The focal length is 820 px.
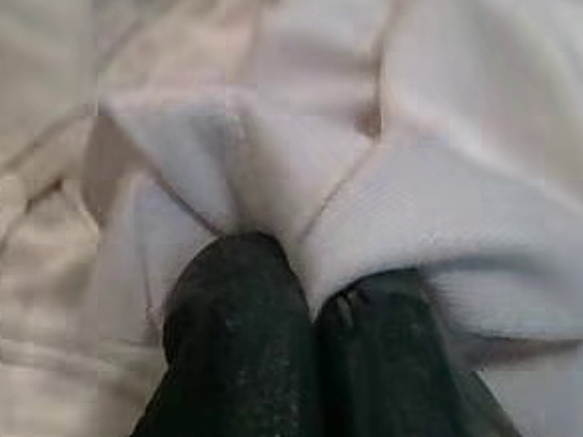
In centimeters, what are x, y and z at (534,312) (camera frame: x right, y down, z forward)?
(2.8, 1.1, 9.5)

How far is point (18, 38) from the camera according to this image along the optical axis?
210 millimetres

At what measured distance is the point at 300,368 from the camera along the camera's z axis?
6.7 cm

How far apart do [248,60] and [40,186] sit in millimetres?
68

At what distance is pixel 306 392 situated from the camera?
2.57 inches

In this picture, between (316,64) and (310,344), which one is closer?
(310,344)

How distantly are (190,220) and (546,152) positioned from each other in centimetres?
6.5

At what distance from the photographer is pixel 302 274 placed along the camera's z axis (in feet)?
0.257

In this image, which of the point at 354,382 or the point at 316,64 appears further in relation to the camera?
the point at 316,64

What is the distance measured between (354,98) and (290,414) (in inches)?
3.40

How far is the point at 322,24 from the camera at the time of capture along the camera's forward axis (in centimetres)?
16.5

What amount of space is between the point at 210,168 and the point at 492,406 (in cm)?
4.5

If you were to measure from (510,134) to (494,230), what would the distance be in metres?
0.051

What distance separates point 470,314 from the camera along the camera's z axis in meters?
0.089

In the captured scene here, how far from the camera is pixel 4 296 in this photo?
0.558 ft

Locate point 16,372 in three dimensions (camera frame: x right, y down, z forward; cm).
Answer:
(-5.6, 3.1, 15.6)

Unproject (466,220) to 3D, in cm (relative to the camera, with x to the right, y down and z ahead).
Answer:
(1.8, 0.0, 8.8)

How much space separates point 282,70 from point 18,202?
0.082m

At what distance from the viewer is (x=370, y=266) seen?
78 millimetres

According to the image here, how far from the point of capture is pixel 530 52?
150 mm
